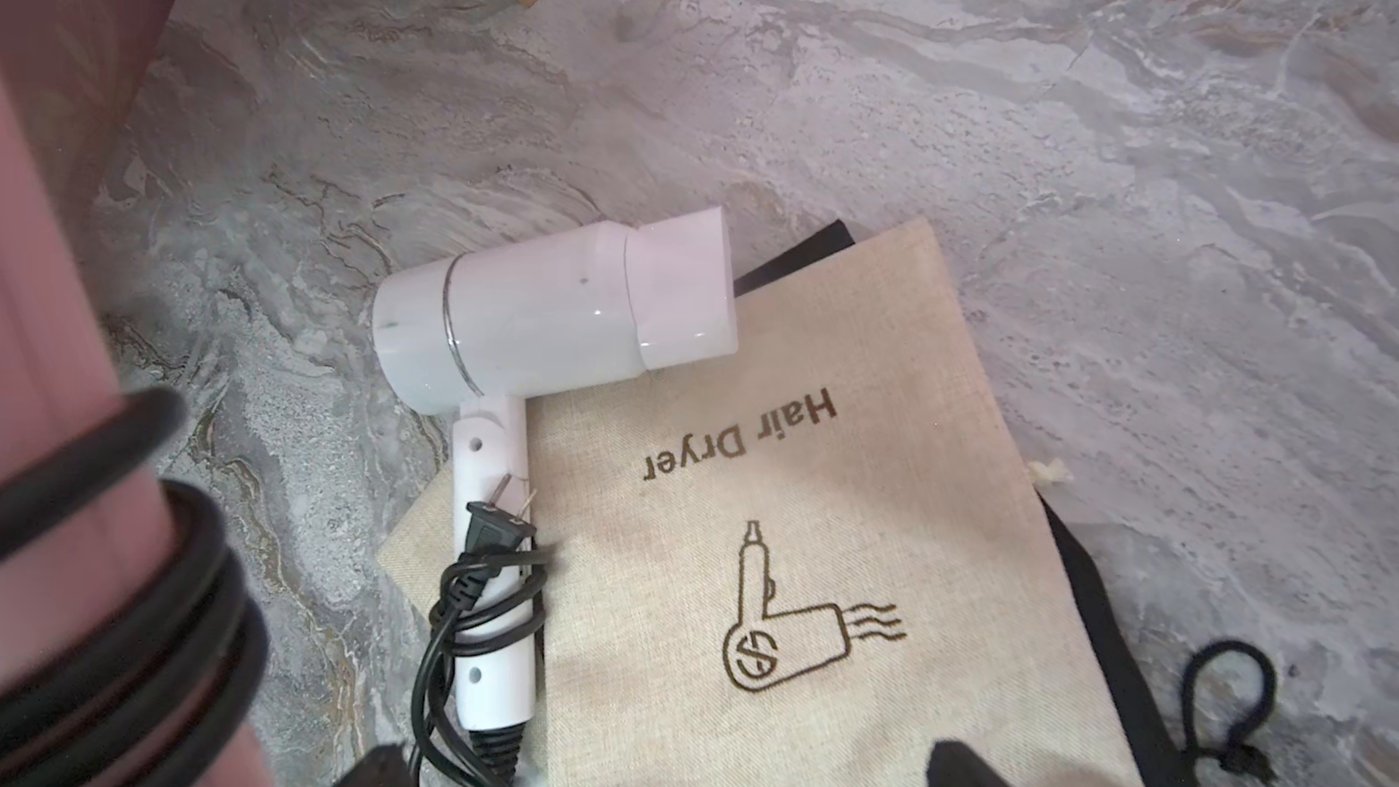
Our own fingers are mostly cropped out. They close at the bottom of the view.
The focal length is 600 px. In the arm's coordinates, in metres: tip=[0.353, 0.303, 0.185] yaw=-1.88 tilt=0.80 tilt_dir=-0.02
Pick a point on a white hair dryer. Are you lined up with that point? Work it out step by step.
White hair dryer: at (550, 319)
Spot straight below the gripper: (769, 695)
Error right in the image ≈ -0.078 m
Error up in the image ≈ 0.135 m
Image right, in the arm's axes = (cos(yaw), sin(yaw)) = (cos(-1.88), sin(-1.88)) = (-0.304, -0.953)
Image up, in the arm's axes = (-sin(yaw), cos(yaw)) = (0.953, -0.304)
Move = error right * image right + error up * image up = -0.078 * (-0.304, -0.953) + 0.135 * (0.953, -0.304) = (0.152, 0.033) m
Target = tip + move = (0.353, 0.303) + (0.152, 0.033) = (0.505, 0.336) m
Distance to move = sqrt(0.152^2 + 0.033^2) = 0.156 m
Lined up (within 0.02 m)? 0.156 >= 0.02, so no
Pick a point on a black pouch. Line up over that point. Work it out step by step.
Black pouch: at (1098, 616)
Spot straight below the gripper: (769, 695)
Error right in the image ≈ 0.114 m
Error up in the image ≈ 0.028 m
Image right, in the arm's axes = (cos(yaw), sin(yaw)) = (cos(-1.88), sin(-1.88)) = (-0.304, -0.953)
Image up, in the arm's axes = (-sin(yaw), cos(yaw)) = (0.953, -0.304)
Move = error right * image right + error up * image up = 0.114 * (-0.304, -0.953) + 0.028 * (0.953, -0.304) = (-0.008, -0.117) m
Target = tip + move = (0.353, 0.303) + (-0.008, -0.117) = (0.345, 0.186) m
Distance to move = sqrt((-0.008)^2 + (-0.117)^2) = 0.117 m
Lined up to begin with (within 0.02 m)? 0.117 >= 0.02, so no
